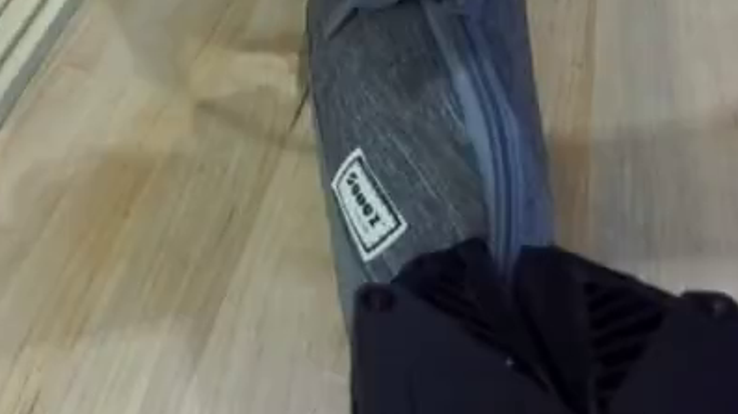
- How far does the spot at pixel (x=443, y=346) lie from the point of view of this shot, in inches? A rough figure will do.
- Around 5in.
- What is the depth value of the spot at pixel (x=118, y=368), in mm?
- The spot at pixel (x=118, y=368) sits about 251mm away.
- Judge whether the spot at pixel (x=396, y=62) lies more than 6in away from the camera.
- Yes
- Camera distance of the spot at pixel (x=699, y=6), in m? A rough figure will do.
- 0.36m.
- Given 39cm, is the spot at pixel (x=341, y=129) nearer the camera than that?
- Yes
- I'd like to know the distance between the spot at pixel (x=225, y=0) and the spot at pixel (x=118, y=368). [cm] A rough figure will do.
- 22cm
